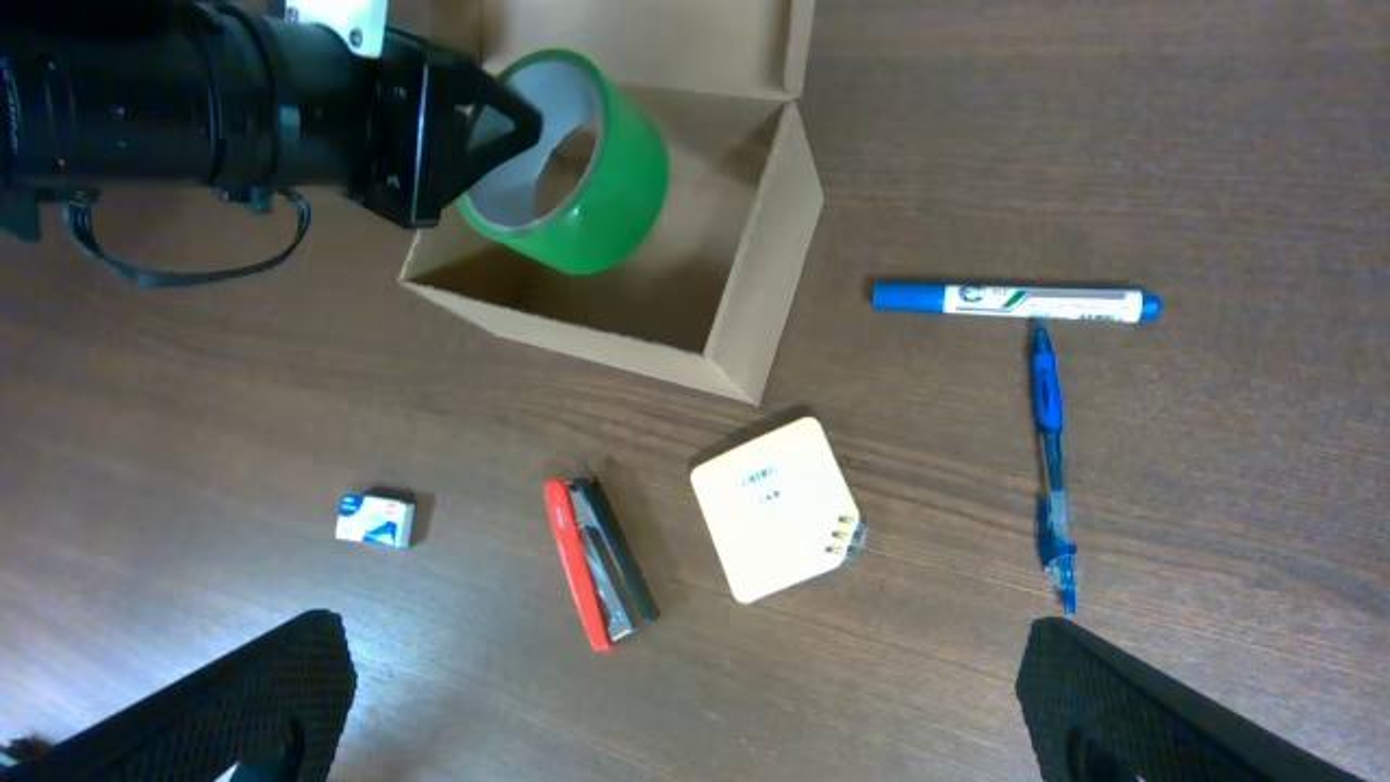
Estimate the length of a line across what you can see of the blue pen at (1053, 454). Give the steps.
Actual size ≈ 13.1 cm
Endpoints: (1048, 333), (1059, 593)
Apparent size = √((1059 − 1048)² + (593 − 333)²) = 260 px
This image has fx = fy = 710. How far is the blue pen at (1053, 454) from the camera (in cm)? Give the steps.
Depth = focal length × actual size ÷ apparent size = 710 × 13.1 ÷ 260 = 35.8 cm
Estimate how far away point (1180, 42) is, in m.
0.381
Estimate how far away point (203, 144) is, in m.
0.213
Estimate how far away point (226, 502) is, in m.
0.535
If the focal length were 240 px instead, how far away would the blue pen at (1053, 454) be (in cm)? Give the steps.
Depth = focal length × actual size ÷ apparent size = 240 × 13.1 ÷ 260 = 12.1 cm
